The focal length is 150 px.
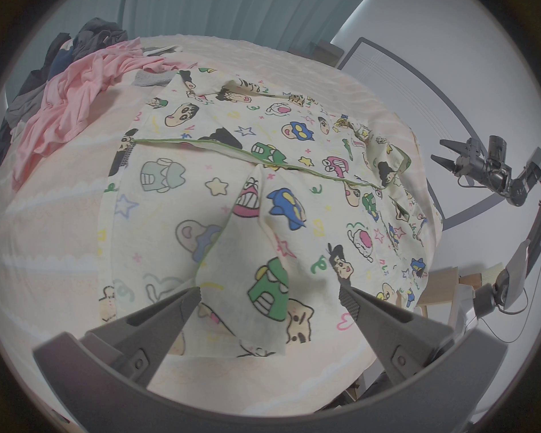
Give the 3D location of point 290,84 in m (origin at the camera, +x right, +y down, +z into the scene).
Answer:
(0.059, -0.382, 0.338)

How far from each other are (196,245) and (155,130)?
0.145 m

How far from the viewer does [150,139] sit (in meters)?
0.121

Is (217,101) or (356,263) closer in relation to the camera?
(356,263)

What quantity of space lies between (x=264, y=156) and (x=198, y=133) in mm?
79

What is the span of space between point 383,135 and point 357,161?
0.382 meters

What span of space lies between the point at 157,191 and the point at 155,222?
2.9cm

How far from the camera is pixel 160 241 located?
0.332 ft

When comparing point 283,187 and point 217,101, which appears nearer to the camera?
point 283,187

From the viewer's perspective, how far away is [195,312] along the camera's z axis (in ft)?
0.299

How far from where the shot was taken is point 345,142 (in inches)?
9.89

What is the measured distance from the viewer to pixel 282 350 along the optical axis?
0.096 metres

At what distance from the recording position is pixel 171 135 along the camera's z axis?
135 mm

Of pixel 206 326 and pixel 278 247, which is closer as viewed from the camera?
pixel 206 326

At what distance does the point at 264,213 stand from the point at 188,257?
75mm

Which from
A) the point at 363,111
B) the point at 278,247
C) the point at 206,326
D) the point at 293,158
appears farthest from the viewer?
the point at 363,111

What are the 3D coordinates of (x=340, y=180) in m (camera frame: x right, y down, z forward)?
(0.100, -0.051, 0.196)

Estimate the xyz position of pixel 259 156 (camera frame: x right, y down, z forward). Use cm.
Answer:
(-1.3, -7.1, 16.8)

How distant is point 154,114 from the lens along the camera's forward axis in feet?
0.445

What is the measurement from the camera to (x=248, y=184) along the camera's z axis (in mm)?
148

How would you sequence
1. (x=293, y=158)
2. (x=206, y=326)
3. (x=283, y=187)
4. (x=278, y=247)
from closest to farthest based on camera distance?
1. (x=206, y=326)
2. (x=278, y=247)
3. (x=283, y=187)
4. (x=293, y=158)

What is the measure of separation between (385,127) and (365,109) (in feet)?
0.417

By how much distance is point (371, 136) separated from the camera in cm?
31.2
